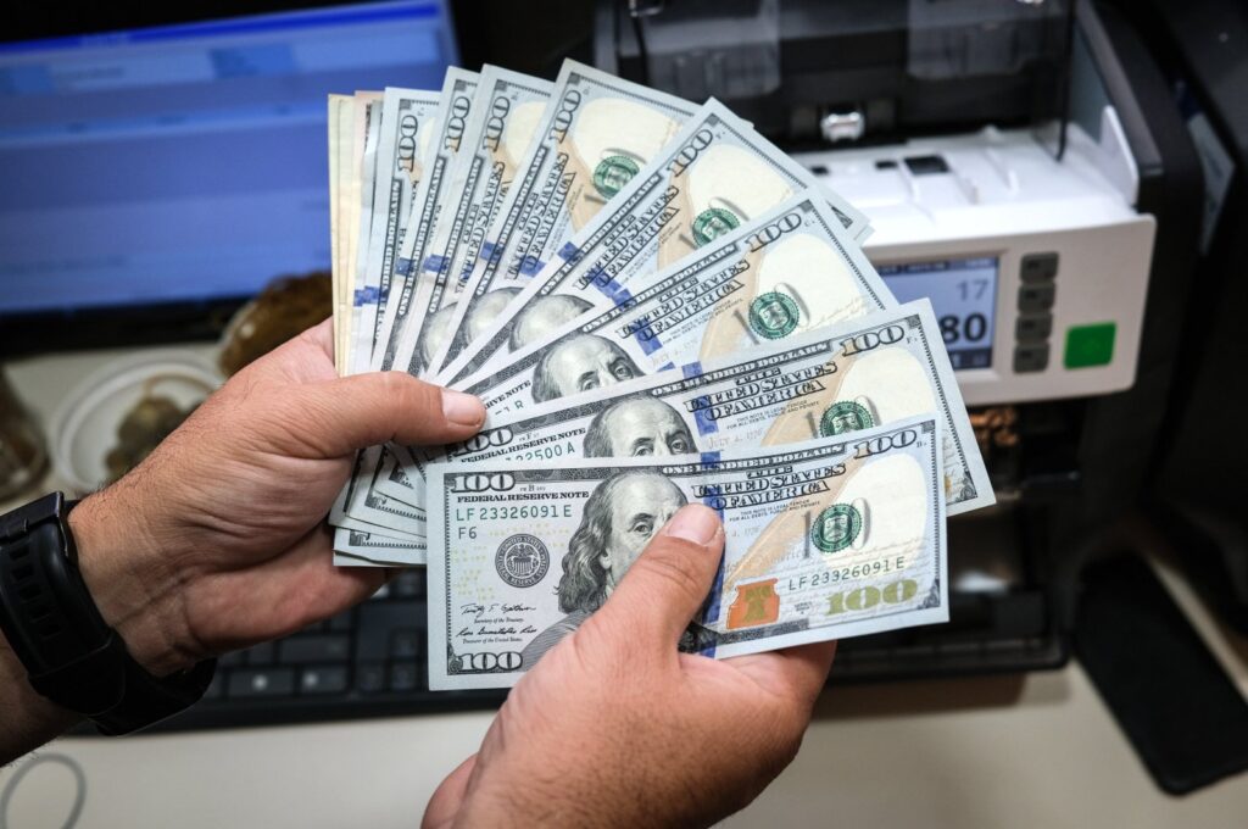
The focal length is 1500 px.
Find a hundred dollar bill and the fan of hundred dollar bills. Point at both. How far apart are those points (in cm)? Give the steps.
Hundred dollar bill: pixel (757, 405), depth ≈ 45.5 cm
Fan of hundred dollar bills: pixel (634, 371), depth ≈ 46.7 cm
Offset in the image plane ≈ 3.8 cm
Depth offset = 46.7 − 45.5 = 1.2 cm
Distance = √(offset in the image plane² + depth offset²) = √(3.8² + 1.2²) = 4.0 cm
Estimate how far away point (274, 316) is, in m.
0.613
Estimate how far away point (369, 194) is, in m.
0.478
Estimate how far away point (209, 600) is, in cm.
47.9
